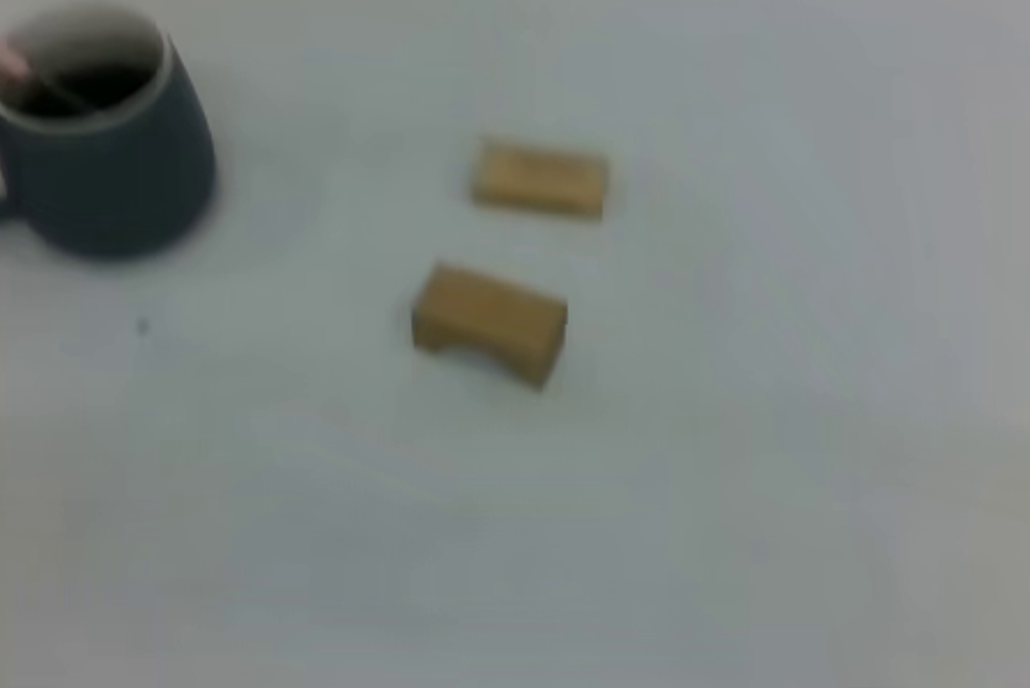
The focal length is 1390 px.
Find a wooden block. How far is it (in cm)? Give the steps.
Pixel: (500, 318)
Opposite edges: (419, 299), (560, 348)
Size in the image = sqrt((560 - 419)**2 + (348 - 299)**2) = 149 px
Real size ~ 6.4 cm
Depth = focal length * real size / size in the image = 1390 * 6.4 / 149 = 59.7 cm
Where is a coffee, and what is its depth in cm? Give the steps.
Pixel: (102, 86)
Opposite edges: (19, 107), (152, 73)
Size in the image = sqrt((152 - 19)**2 + (107 - 73)**2) = 137 px
Real size ~ 5.9 cm
Depth = focal length * real size / size in the image = 1390 * 5.9 / 137 = 59.9 cm
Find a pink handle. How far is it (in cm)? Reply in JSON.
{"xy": [5, 65], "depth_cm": 59.6}
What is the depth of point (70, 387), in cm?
60.1
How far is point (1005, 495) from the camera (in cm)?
57.3
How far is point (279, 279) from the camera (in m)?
0.634
